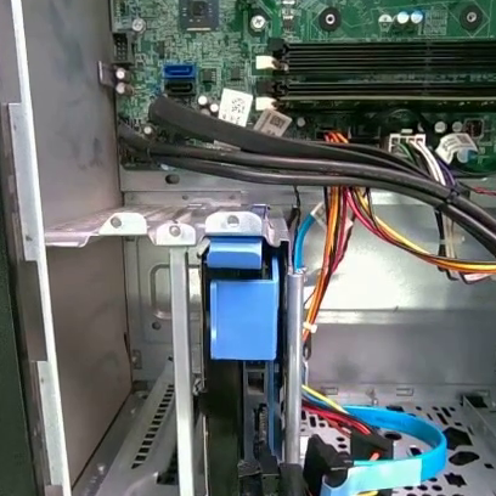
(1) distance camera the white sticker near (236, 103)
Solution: 8.1 inches
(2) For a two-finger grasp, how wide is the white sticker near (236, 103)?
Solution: 0.5 inches
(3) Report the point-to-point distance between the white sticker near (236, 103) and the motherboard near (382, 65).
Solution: 3.9 inches
